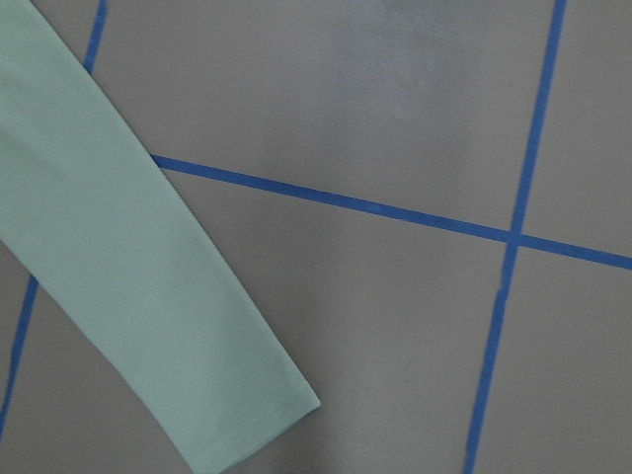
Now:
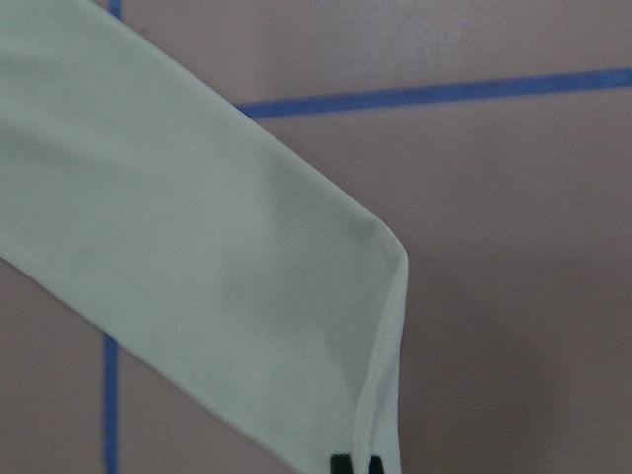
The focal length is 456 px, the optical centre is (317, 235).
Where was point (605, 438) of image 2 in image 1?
[304, 404]
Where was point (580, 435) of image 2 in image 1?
[291, 399]
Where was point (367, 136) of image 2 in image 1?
[224, 195]
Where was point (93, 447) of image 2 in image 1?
[4, 342]
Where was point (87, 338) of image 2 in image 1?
[15, 273]
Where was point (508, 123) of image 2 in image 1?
[306, 212]
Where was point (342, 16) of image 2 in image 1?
[230, 113]
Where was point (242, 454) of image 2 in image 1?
[98, 367]
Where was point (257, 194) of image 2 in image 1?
[147, 211]
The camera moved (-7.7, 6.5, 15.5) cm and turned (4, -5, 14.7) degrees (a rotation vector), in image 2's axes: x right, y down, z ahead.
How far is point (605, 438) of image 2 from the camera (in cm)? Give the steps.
Match in image 1: (304, 404)
Lens distortion: small
Corrected for the turn = (304, 404) rotated by (-4, 5, -14.7) degrees = (393, 434)
Parallax in x = 393 - 605 = -212 px
Pixels from centre = 393 - 317 = 76 px
Depth = (focal length * move right - pixels from centre * move ahead) / parallax = (456 * (-7.7) - 76 * 15.5) / (-212) = (-3511.2 - 1178) / (-212) = -4689.2 / (-212) = 22.1 cm
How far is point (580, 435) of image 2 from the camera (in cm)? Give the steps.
Match in image 1: (291, 399)
Lens distortion: small
Corrected for the turn = (291, 399) rotated by (-4, 5, -14.7) degrees = (378, 432)
Parallax in x = 378 - 580 = -202 px
Pixels from centre = 378 - 317 = 61 px
Depth = (focal length * move right - pixels from centre * move ahead) / parallax = (456 * (-7.7) - 61 * 15.5) / (-202) = (-3511.2 - 945.5) / (-202) = -4456.7 / (-202) = 22.1 cm
